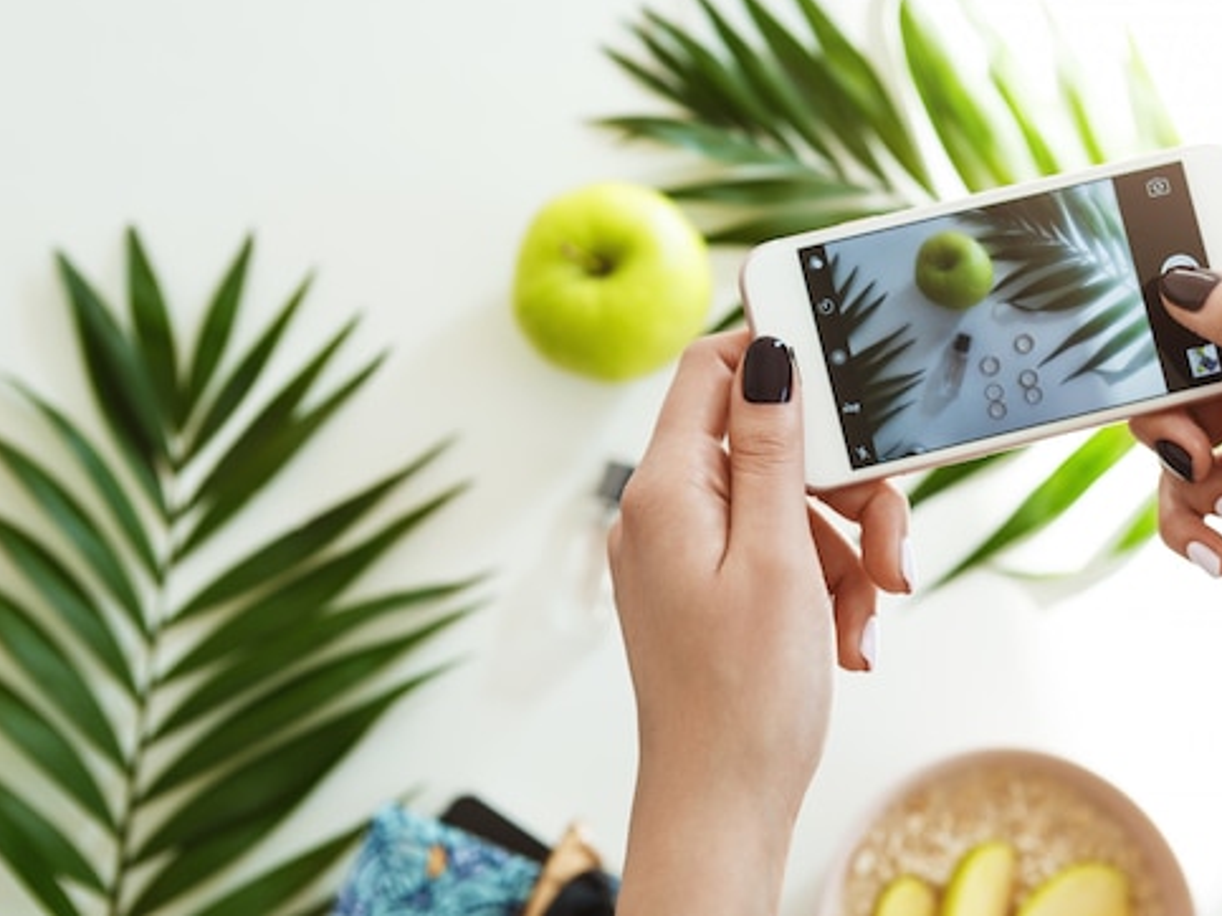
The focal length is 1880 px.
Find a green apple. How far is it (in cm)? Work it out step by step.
Position in the image: (611, 282)
Endpoints: (512, 304), (707, 256)
Span in pixels = sqrt((707 - 512)^2 + (304 - 256)^2) = 201 px
Actual span ≈ 6.9 cm
Depth = focal length * actual span / span in pixels = 1880 * 6.9 / 201 = 64.5 cm
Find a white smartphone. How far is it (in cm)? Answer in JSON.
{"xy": [1005, 315], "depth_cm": 55.5}
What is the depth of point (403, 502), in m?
0.68
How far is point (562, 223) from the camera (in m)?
0.66
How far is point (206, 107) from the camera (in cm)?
70.2
